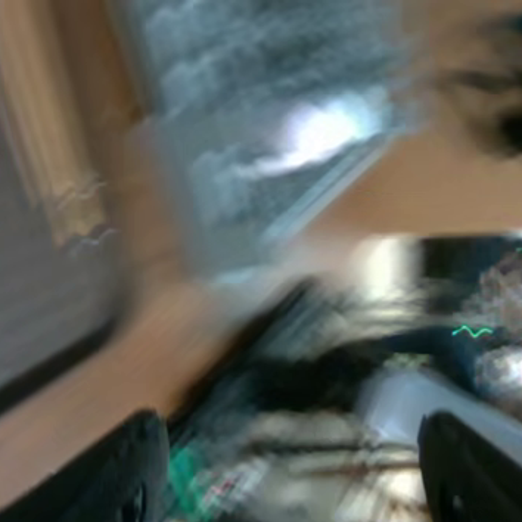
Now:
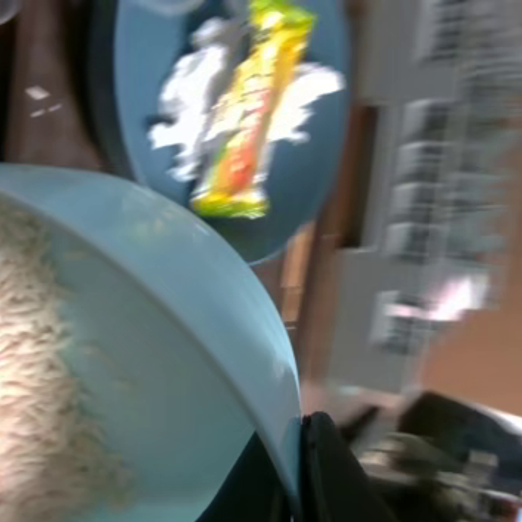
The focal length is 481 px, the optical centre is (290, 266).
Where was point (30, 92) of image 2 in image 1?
out of view
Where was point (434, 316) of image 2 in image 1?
[293, 162]
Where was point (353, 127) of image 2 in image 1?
out of view
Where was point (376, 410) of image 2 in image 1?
[308, 281]
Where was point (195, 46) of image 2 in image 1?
out of view
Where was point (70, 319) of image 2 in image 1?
out of view
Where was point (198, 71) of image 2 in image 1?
out of view
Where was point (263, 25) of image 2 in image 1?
out of view
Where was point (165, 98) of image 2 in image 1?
out of view
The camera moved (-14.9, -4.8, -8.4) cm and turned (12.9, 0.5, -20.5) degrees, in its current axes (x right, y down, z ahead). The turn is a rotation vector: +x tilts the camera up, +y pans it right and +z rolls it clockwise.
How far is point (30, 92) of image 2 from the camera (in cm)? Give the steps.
Match in image 1: out of view, so can't triangulate
Estimated depth ~ 20.5 cm
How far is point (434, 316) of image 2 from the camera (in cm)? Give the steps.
Match in image 1: (293, 162)
Lens distortion: small
Corrected for the turn = (293, 162) rotated by (-12.9, -0.5, 20.5) degrees = (305, 276)
Shift in x = 305 - 434 = -129 px
Pixels from centre = 305 - 290 = 15 px
Depth = (focal length * move right - pixels from centre * move ahead) / shift = (481 * (-14.9) - 15 * (-8.4)) / (-129) = (-7166.9 - (-126)) / (-129) = -7040.9 / (-129) = 54.6 cm
